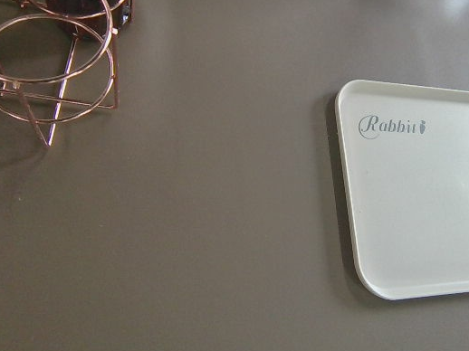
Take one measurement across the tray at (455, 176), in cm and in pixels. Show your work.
Real size ~ 22.1 cm
Edges: (446, 90), (467, 290)
Apparent size = sqrt((467 - 446)**2 + (290 - 90)**2) = 201 px
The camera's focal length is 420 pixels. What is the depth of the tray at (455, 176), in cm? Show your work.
Distance from the camera = focal length * real size / apparent size = 420 * 22.1 / 201 = 46.2 cm
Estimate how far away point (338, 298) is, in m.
0.370
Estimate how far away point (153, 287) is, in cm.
32.3
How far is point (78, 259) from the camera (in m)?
0.312
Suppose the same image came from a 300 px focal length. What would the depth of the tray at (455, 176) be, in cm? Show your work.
Distance from the camera = focal length * real size / apparent size = 300 * 22.1 / 201 = 33.0 cm
